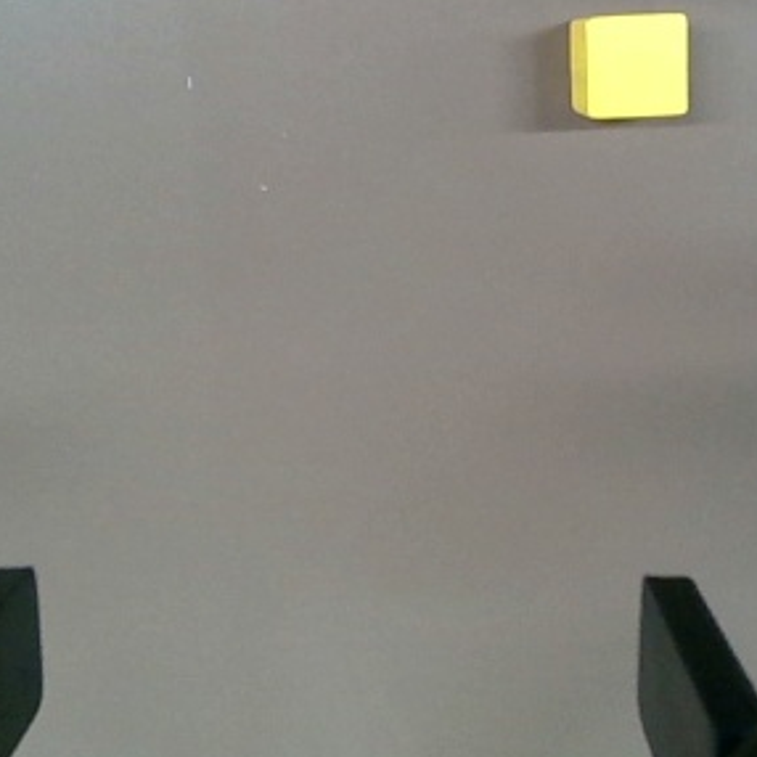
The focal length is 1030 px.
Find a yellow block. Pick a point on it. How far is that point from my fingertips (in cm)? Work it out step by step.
Where the fingertips would meet: at (349, 601), depth ≈ 16.4 cm
Yellow block: at (631, 59), depth ≈ 49.8 cm
Ahead = object depth - fingertip depth = 49.8 - 16.4 = 33.4 cm
Right of the fingertips ≈ 11.5 cm
Down from the fingertips ≈ -14.2 cm
Total distance = √(ahead² + right² + down²) = √(33.4² + 11.5² + (-14.2)²) = 38.1 cm
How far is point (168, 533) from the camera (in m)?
0.595
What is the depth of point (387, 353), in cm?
57.7
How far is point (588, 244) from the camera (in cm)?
56.9
